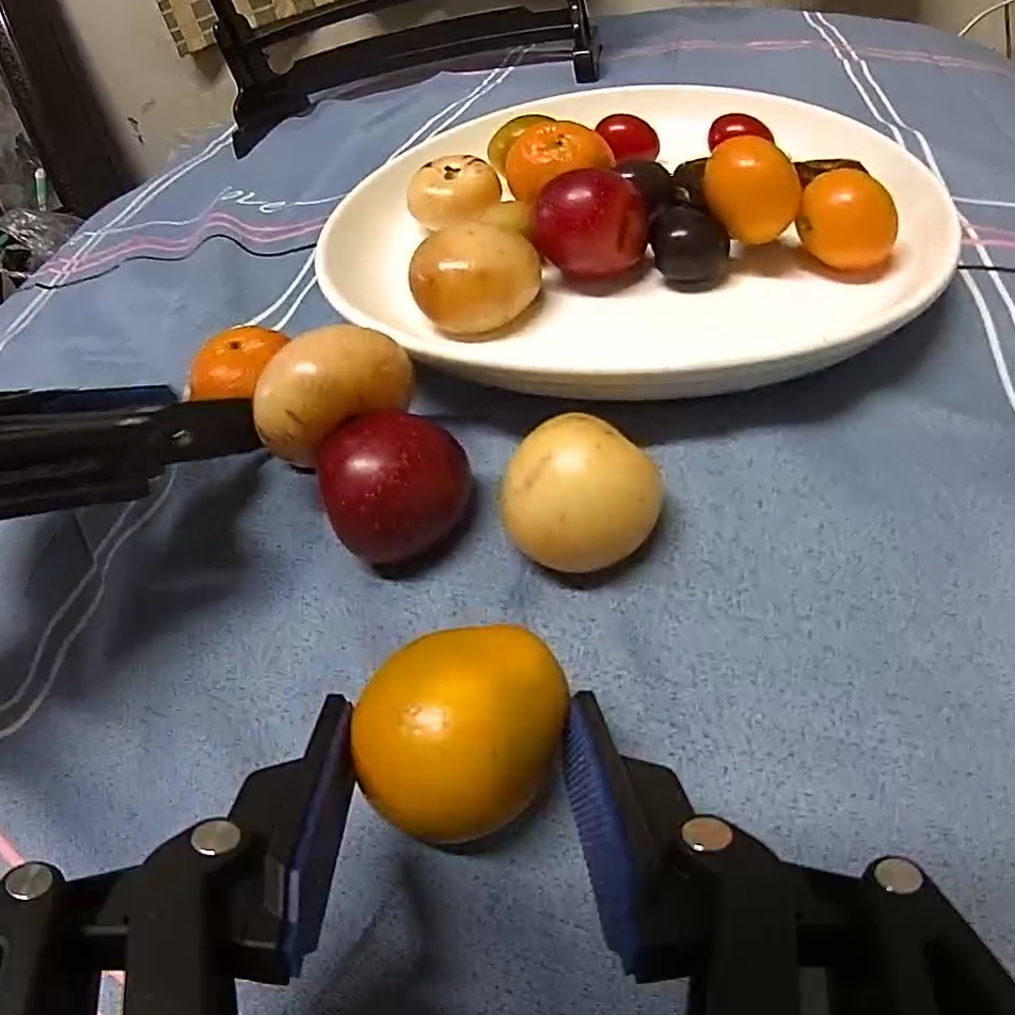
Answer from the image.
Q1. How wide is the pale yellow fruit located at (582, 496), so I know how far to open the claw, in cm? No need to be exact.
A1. 4 cm or so.

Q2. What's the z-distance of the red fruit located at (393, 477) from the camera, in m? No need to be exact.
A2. Roughly 0.16 m.

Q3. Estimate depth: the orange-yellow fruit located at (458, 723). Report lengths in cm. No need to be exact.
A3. Its depth is about 10 cm.

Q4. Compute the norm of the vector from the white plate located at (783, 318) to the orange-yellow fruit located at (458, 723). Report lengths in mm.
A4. Just about 172 mm.

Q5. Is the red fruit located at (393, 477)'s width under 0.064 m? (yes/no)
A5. yes

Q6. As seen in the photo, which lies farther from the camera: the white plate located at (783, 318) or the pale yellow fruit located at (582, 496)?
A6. Looks like the white plate.

